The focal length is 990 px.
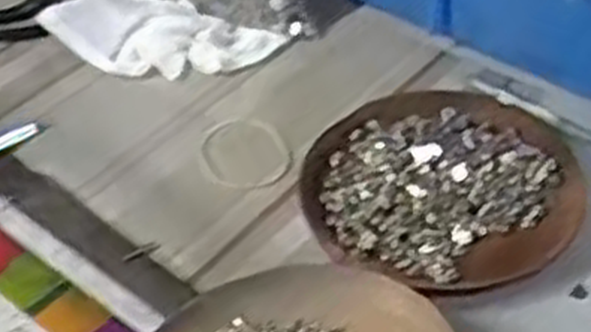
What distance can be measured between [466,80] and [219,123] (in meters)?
0.121

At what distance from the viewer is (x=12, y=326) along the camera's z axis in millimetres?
384

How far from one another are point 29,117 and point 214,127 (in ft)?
0.282

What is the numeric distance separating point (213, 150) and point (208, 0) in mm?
96

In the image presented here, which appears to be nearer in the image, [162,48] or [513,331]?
[513,331]

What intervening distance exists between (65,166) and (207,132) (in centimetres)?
6.3

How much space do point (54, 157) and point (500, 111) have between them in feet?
0.651

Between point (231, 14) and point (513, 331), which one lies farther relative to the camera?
point (231, 14)

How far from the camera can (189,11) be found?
0.504 metres

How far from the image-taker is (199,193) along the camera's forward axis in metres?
0.434

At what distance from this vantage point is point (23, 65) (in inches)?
19.96

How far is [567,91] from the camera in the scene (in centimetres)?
47.6

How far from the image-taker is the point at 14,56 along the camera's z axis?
0.514m

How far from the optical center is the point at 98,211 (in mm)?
429

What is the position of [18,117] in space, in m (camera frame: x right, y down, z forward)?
(-0.125, -0.022, 0.478)

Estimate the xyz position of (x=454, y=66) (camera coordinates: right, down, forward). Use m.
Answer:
(0.080, -0.051, 0.496)

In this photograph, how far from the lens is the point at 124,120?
0.472m

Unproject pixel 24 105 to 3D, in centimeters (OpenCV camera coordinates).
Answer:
(-12.4, -2.8, 48.5)

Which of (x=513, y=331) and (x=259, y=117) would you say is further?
(x=259, y=117)

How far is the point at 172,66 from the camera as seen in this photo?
495 mm

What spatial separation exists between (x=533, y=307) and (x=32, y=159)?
0.228 metres
